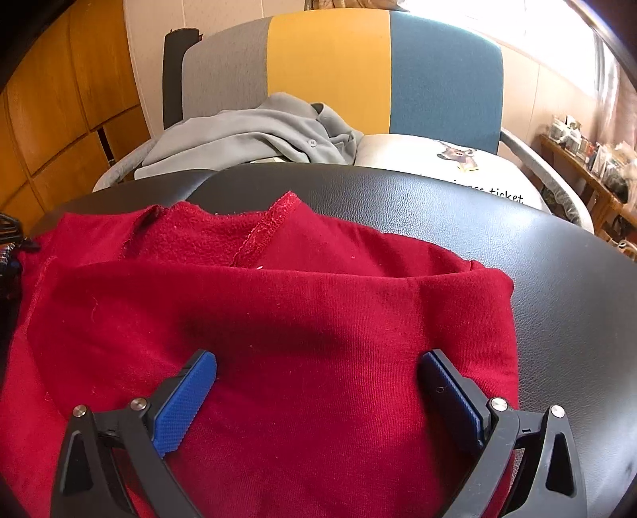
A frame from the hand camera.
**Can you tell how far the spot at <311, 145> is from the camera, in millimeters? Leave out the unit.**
532

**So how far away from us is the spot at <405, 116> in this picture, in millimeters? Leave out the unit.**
577

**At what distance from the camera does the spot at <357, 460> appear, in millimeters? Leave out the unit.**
79

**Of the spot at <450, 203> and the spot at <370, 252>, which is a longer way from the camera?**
spot at <450, 203>

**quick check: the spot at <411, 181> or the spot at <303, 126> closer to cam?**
spot at <411, 181>

